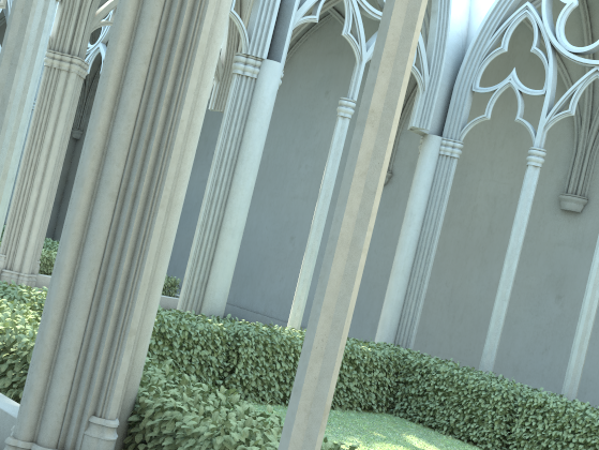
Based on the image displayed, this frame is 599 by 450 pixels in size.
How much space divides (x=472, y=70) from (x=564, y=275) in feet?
16.2

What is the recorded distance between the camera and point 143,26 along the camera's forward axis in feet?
16.2

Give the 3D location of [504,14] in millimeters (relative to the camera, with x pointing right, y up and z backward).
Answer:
(2994, 3082, -14045)

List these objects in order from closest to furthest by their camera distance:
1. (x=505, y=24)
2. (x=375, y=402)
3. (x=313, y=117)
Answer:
1. (x=375, y=402)
2. (x=505, y=24)
3. (x=313, y=117)

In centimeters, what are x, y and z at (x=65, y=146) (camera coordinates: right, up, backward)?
(-375, 126, -1516)

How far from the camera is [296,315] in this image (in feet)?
41.9

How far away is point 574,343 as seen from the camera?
12324 mm

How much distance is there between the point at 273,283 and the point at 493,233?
19.5ft

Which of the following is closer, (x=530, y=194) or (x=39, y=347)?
(x=39, y=347)

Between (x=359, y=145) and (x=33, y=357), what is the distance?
217 centimetres

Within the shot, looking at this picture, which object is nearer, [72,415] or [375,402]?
[72,415]

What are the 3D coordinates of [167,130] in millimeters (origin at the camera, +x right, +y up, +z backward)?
(-684, 492, -4920)

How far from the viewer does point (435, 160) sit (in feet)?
46.6

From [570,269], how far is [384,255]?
14.1ft

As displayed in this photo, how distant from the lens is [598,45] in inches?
508

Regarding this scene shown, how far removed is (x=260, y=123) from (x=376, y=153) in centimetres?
762

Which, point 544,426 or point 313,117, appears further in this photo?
point 313,117

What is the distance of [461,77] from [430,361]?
14.4ft

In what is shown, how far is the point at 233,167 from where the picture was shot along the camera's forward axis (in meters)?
11.5

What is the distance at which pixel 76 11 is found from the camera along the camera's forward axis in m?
14.8

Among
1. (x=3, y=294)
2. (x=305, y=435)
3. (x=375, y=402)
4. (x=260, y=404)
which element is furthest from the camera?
(x=375, y=402)

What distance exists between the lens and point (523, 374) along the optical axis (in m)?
17.4

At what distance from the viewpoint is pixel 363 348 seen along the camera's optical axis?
12.3 meters
